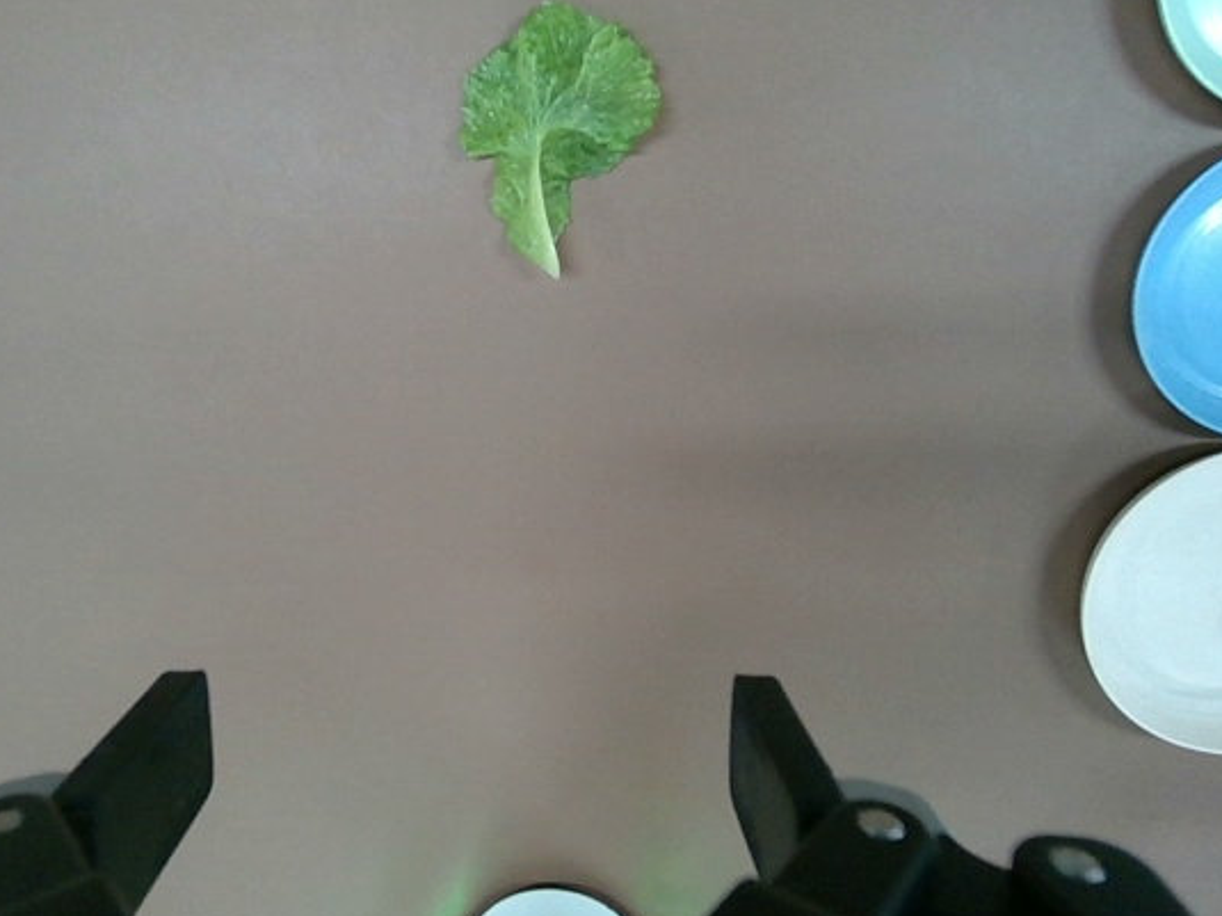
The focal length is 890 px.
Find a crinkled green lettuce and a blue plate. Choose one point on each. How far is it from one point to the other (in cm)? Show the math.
Crinkled green lettuce: pixel (560, 101), depth ≈ 56.6 cm
Blue plate: pixel (1191, 295), depth ≈ 57.3 cm
Gap across the image ≈ 43.0 cm
Depth gap = 57.3 - 56.6 = 0.7 cm
Total distance = √(gap across the image² + depth gap²) = √(43.0² + 0.7²) = 43.0 cm
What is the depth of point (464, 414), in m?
0.633
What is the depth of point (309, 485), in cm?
65.1
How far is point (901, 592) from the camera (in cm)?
63.7
